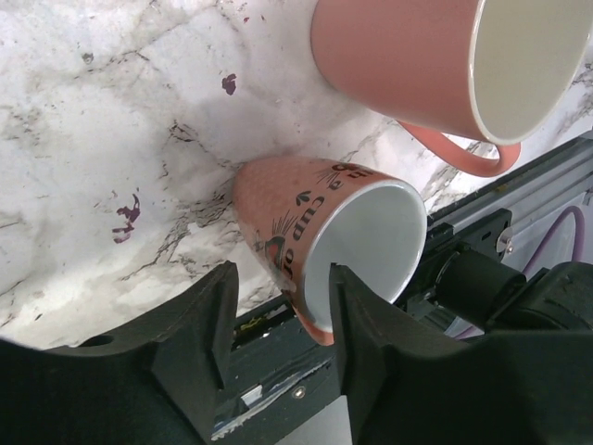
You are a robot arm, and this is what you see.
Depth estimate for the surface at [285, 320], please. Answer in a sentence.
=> The surface at [285, 320] sits about 10.5 inches away.
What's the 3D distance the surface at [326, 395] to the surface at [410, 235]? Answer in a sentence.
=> I get 8.8 inches.
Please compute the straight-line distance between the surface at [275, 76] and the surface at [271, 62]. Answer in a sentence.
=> I get 0.3 inches.
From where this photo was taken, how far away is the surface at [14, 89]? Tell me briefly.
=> Somewhere near 5.3 inches.
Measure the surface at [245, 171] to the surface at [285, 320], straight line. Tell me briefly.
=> ~5.0 inches
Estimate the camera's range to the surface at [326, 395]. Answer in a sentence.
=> That's 12.9 inches.
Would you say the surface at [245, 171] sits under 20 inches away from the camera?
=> Yes
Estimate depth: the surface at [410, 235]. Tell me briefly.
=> Looks like 6.4 inches.
